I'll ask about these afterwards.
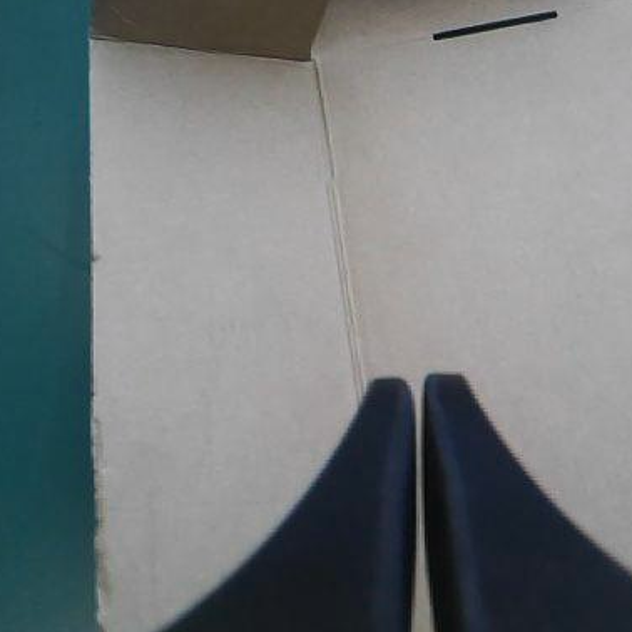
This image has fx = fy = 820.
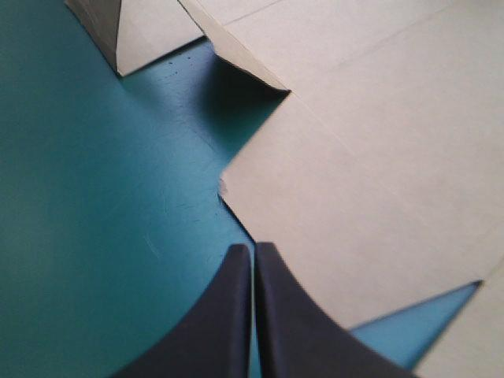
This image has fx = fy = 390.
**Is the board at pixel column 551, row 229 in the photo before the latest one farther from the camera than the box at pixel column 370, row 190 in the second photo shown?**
Yes

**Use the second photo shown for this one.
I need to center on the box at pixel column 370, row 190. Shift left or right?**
right

